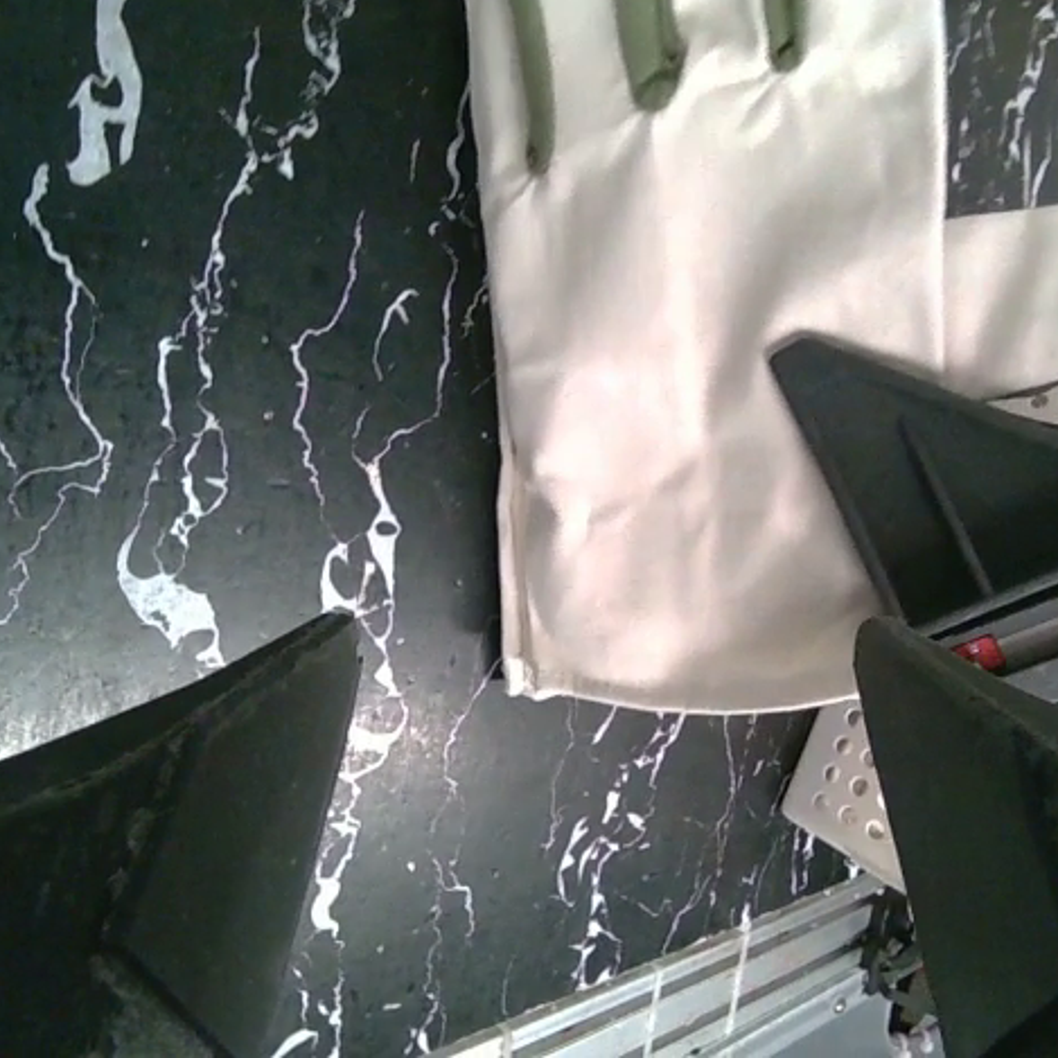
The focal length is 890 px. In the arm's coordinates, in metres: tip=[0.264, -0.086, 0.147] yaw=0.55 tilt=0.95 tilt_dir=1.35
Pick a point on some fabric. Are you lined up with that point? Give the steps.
Fabric: at (713, 165)
Going straight down, the gripper lands at: (271, 504)
Error right in the picture ≈ 0.080 m
Error up in the picture ≈ 0.086 m
Picture right, in the arm's axes = (cos(yaw), sin(yaw)) = (cos(0.55), sin(0.55)) = (0.853, 0.523)
Picture up, in the arm's axes = (-sin(yaw), cos(yaw)) = (-0.523, 0.853)
Move = error right × picture right + error up × picture up = 0.080 × (0.853, 0.523) + 0.086 × (-0.523, 0.853) = (0.023, 0.115) m
Goal = tip + move = (0.264, -0.086) + (0.023, 0.115) = (0.287, 0.029) m
Distance to move = √(0.023² + 0.115²) = 0.117 m
Lined up (within 0.02 m)? 0.117 ≥ 0.02, so no
